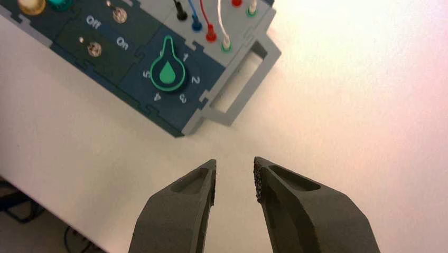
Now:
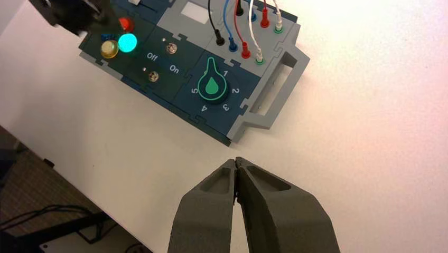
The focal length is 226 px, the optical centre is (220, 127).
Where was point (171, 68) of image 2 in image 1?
[119, 42]
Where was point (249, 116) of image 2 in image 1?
[208, 112]
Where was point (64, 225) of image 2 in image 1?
out of view
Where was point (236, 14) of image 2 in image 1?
out of view
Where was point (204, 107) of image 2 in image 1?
[157, 95]
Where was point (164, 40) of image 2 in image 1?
[109, 3]
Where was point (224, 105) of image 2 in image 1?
[181, 96]
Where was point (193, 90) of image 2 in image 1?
[144, 74]
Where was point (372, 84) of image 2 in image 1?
[337, 83]
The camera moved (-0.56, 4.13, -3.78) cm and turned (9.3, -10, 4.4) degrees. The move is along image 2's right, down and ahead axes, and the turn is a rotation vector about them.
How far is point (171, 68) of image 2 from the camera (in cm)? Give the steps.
Same point in image 1: (119, 42)
Lens distortion: small
With the camera's turn undone = (119, 42) rotated by (-9.3, 10, -4.4) degrees = (162, 91)
Disparity in y = 91 - 68 = 23 px
Pixels from centre = 91 - 127 = -36 px
Depth = (focal length × move down - pixels from centre × move ahead) / disparity = (226 × 4.13 - (-36) × (-3.78)) / 23 = (933.38 - 136.08) / 23 = 797.3 / 23 = 34.7 cm
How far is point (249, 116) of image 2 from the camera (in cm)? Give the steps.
Same point in image 1: (208, 112)
Lens distortion: small
With the camera's turn undone = (208, 112) rotated by (-9.3, 10, -4.4) degrees = (248, 148)
Disparity in y = 148 - 116 = 32 px
Pixels from centre = 148 - 127 = 21 px
Depth = (focal length × move down - pixels from centre × move ahead) / disparity = (226 × 4.13 - 21 × (-3.78)) / 32 = (933.38 - (-79.38)) / 32 = 1012.76 / 32 = 31.6 cm
